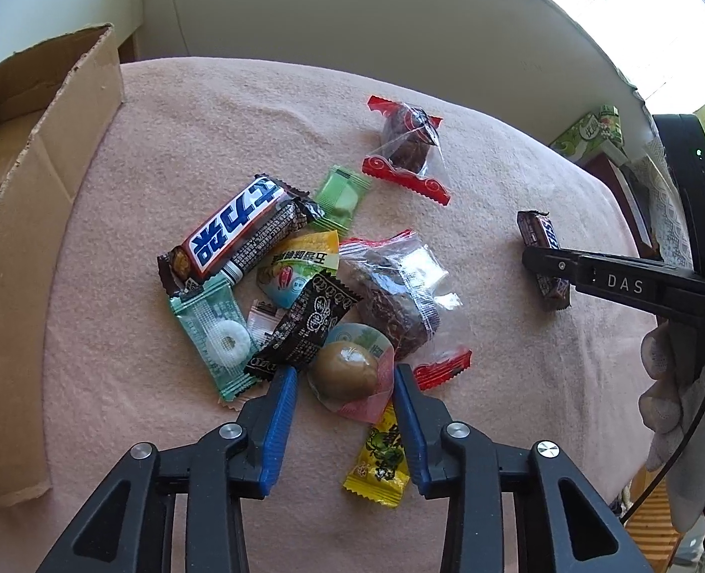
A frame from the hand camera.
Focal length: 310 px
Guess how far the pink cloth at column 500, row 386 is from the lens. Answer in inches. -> Depth: 6.4 inches.
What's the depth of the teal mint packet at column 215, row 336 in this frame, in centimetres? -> The depth is 11.3 centimetres.
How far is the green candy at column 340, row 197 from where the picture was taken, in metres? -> I'd estimate 0.162 metres.
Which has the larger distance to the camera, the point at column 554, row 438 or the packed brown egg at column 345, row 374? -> My answer is the point at column 554, row 438.
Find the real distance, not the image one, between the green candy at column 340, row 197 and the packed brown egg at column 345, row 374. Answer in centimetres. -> Somewhere around 9.6 centimetres.
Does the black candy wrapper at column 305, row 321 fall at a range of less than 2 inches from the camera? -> No
